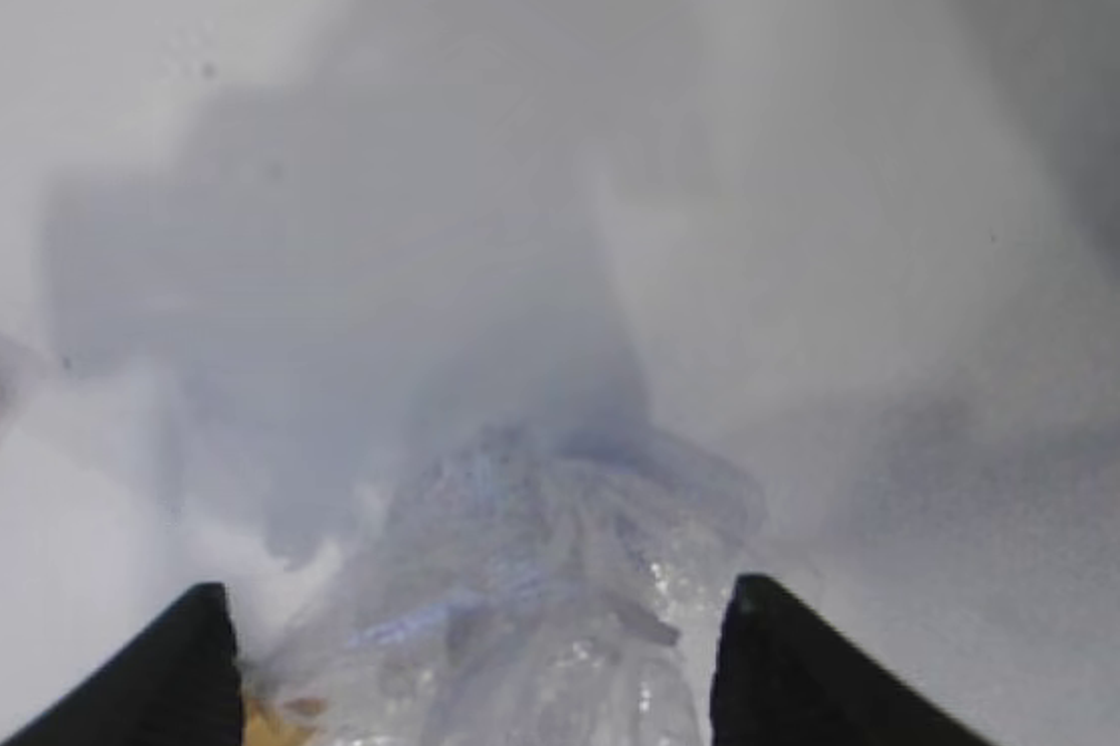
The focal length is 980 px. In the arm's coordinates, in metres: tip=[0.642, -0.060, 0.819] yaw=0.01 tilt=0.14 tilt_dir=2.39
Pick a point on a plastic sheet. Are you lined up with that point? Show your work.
Plastic sheet: at (517, 700)
Going straight down, the gripper lands at: (483, 523)
Error right in the picture ≈ 0.006 m
Error up in the picture ≈ -0.028 m
Picture right, in the arm's axes = (cos(yaw), sin(yaw)) = (cos(0.01), sin(0.01)) = (1.000, 0.010)
Picture up, in the arm's axes = (-sin(yaw), cos(yaw)) = (-0.010, 1.000)
Move = error right × picture right + error up × picture up = 0.006 × (1.000, 0.010) + (-0.028) × (-0.010, 1.000) = (0.006, -0.028) m
New position = tip + move = (0.642, -0.060) + (0.006, -0.028) = (0.648, -0.088) m
Distance to move = √(0.006² + (-0.028)²) = 0.029 m
Lined up (within 0.02 m)? 0.029 ≥ 0.02, so no
